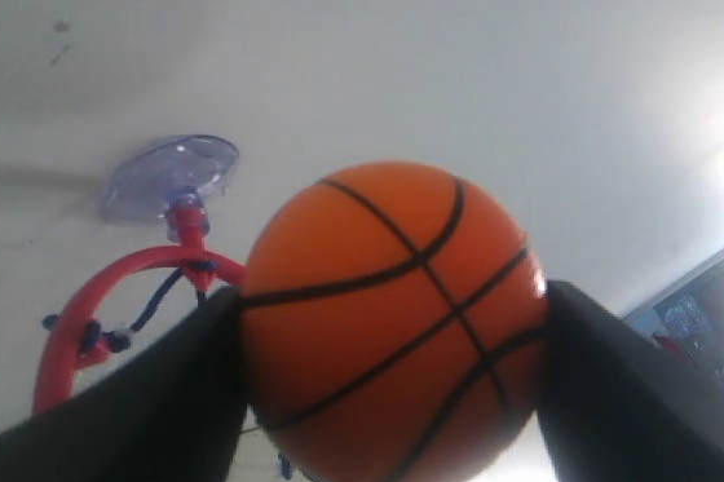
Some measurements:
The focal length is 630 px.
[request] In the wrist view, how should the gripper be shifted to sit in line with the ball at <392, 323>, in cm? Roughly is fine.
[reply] left: 0 centimeters and up: 2 centimeters
